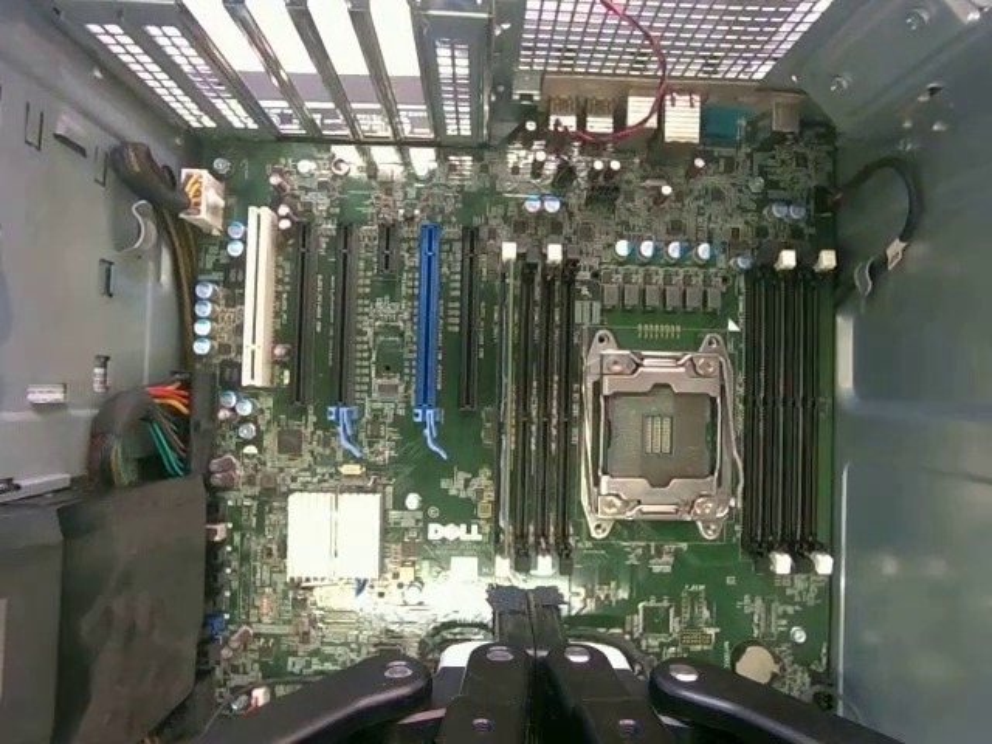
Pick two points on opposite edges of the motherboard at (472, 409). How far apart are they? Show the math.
Real size ≈ 30.8 cm
Edges: (219, 409), (830, 409)
Size in pixels = 830 − 219 = 611 px
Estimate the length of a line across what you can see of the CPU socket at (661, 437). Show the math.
Real size ≈ 8.4 cm
Edges: (661, 519), (663, 352)
Size in pixels = √((663 − 661)² + (519 − 352)²) = 167 px
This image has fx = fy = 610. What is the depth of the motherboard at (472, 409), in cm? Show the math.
Distance = focal length × real size / size in pixels = 610 × 30.8 / 611 = 30.7 cm
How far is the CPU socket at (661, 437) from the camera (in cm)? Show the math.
Distance = focal length × real size / size in pixels = 610 × 8.4 / 167 = 30.7 cm
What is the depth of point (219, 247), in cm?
30.6
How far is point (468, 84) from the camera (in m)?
0.249
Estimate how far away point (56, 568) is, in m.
0.184
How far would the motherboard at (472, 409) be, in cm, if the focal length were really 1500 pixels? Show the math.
Distance = focal length × real size / size in pixels = 1500 × 30.8 / 611 = 75.6 cm
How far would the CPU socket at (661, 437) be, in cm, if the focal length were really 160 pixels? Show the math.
Distance = focal length × real size / size in pixels = 160 × 8.4 / 167 = 8.0 cm
